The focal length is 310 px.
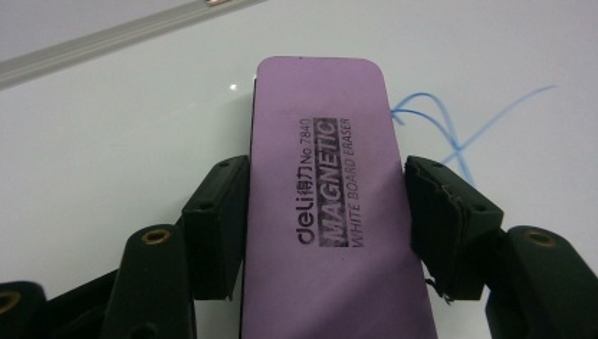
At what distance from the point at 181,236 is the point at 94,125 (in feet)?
0.347

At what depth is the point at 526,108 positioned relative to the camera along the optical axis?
0.157 meters

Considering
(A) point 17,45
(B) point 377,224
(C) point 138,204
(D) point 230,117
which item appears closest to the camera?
(B) point 377,224

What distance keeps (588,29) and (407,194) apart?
0.203 meters

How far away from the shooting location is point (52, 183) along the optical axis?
4.90 inches

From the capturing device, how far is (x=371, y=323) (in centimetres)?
7.4

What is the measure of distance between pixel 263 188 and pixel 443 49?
146 mm

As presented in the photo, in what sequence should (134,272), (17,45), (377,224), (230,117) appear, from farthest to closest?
1. (17,45)
2. (230,117)
3. (377,224)
4. (134,272)

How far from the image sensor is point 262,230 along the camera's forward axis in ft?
0.272

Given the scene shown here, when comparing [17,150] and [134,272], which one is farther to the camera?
[17,150]

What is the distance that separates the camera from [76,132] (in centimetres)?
13.6

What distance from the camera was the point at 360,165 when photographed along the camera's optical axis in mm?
93

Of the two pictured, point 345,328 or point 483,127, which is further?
point 483,127

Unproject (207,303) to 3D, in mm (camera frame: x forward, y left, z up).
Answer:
(101, 30, -44)

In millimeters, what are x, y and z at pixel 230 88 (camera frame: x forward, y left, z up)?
(153, 33, 40)

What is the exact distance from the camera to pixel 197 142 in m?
0.137

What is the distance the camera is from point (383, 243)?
8.3 cm

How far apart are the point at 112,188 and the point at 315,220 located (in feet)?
0.292

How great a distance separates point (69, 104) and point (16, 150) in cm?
2.9

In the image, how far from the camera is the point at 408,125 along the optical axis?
0.148 m

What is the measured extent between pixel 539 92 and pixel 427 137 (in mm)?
74

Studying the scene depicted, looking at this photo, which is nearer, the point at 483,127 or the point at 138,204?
the point at 138,204

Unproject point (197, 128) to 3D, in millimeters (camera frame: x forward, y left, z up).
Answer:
(141, 46, 19)
